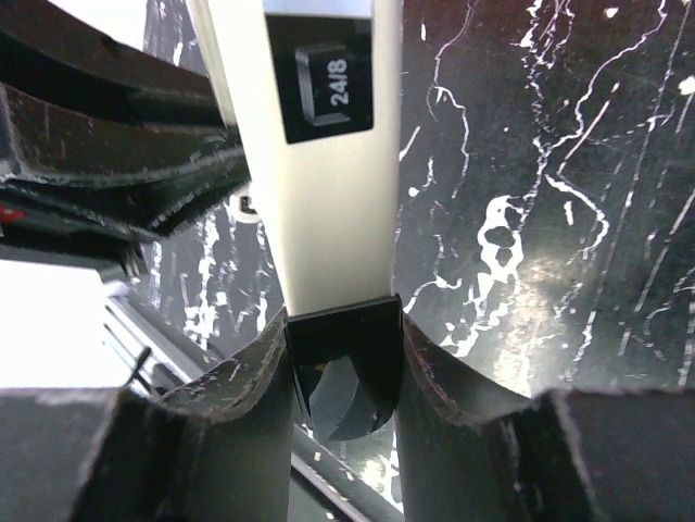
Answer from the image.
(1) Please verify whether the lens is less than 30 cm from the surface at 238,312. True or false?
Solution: False.
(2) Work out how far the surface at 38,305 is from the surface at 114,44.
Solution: I get 59.7 cm.
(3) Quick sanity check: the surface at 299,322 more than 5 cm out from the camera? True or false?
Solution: True.
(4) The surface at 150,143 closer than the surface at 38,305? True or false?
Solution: True.
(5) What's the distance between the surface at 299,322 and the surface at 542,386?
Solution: Roughly 15.1 cm.
